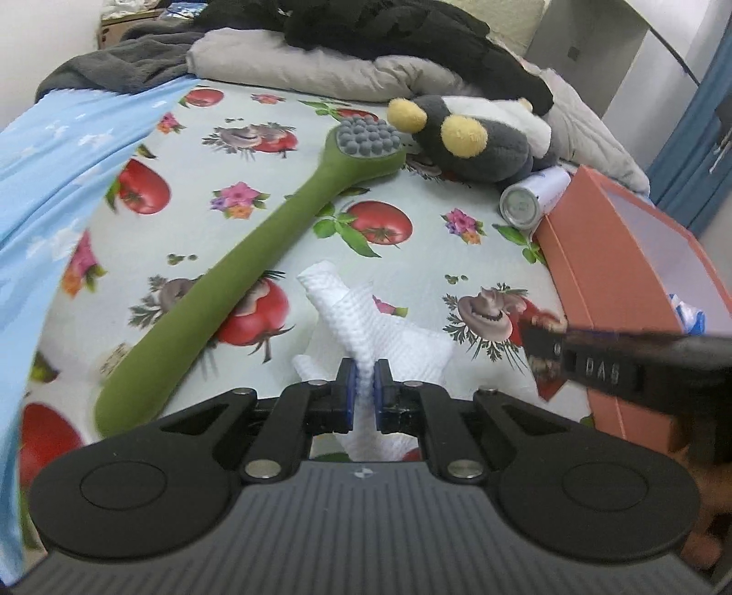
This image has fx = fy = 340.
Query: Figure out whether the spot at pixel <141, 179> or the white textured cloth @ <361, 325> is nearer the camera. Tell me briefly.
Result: The white textured cloth @ <361, 325>, by the look of it.
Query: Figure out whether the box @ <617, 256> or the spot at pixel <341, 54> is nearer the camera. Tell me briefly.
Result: The box @ <617, 256>, by the look of it.
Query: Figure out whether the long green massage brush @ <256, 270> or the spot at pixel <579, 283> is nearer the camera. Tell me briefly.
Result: The long green massage brush @ <256, 270>, by the look of it.
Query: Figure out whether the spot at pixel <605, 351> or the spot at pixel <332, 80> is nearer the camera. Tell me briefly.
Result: The spot at pixel <605, 351>, by the look of it.
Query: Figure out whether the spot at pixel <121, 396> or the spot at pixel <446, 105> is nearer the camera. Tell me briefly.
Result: The spot at pixel <121, 396>, by the look of it.
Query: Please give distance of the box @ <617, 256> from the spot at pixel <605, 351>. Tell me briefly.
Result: It's about 22.5 centimetres.
